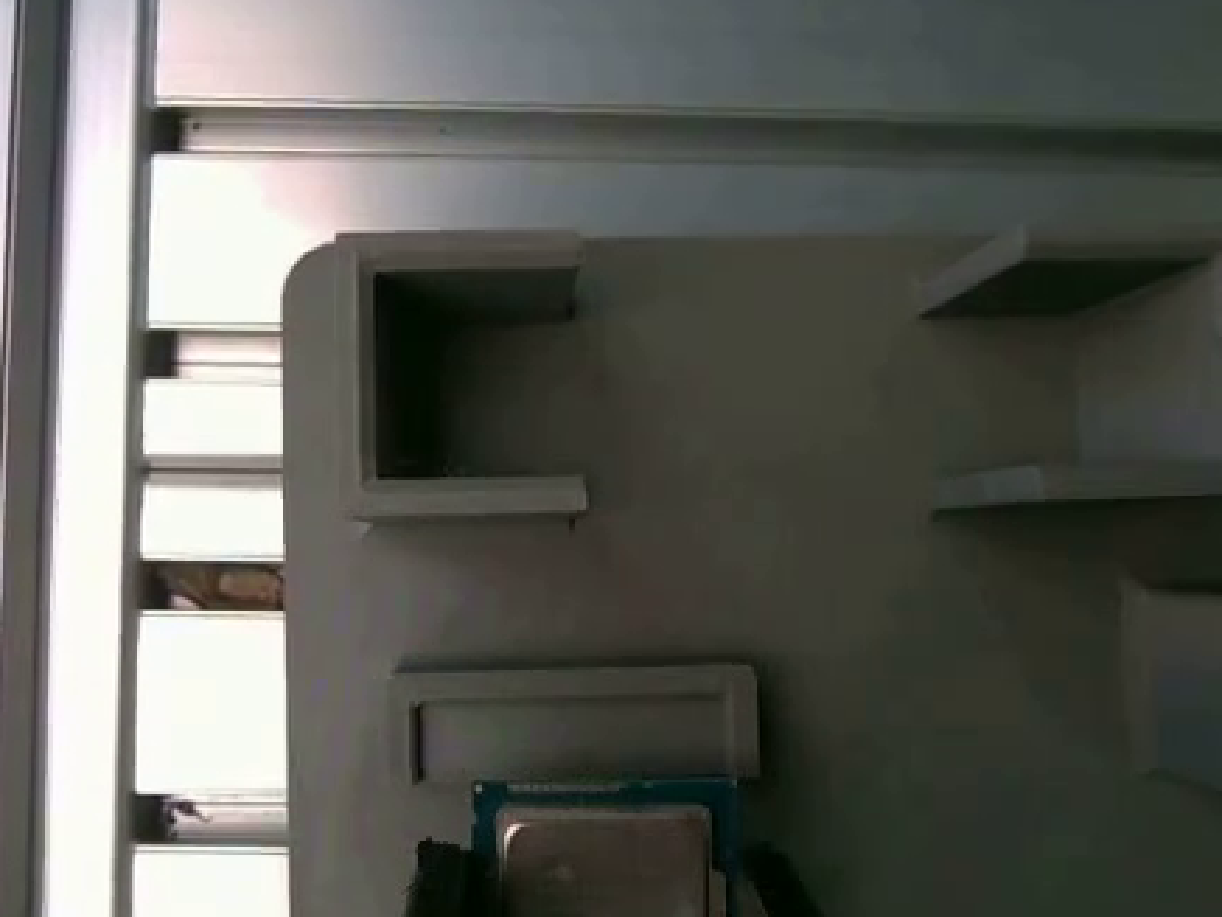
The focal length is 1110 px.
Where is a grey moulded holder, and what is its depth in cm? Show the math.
Pixel: (1156, 315)
Opposite edges: (1085, 238), (1099, 499)
Size in the image = sqrt((1099 - 1085)^2 + (499 - 238)^2) = 261 px
Real size: about 3.6 cm
Depth = focal length * real size / size in the image = 1110 * 3.6 / 261 = 15.3 cm
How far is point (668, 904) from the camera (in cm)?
15.1
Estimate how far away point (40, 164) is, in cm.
19.6
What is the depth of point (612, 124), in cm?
19.7
